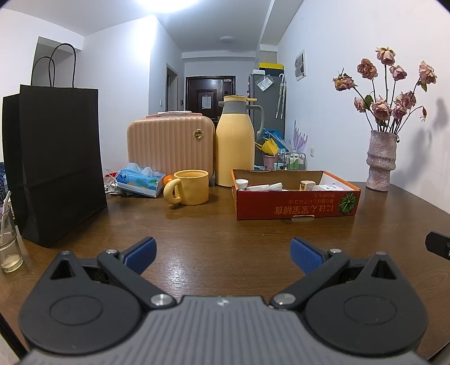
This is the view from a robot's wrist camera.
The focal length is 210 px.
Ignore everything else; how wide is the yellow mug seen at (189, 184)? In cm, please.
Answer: 12.1cm
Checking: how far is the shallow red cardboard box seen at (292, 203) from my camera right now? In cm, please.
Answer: 46.6cm
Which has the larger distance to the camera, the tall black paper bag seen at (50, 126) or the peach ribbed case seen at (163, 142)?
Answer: the peach ribbed case
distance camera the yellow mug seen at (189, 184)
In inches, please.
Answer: 21.5in
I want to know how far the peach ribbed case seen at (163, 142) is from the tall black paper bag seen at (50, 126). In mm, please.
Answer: 404mm
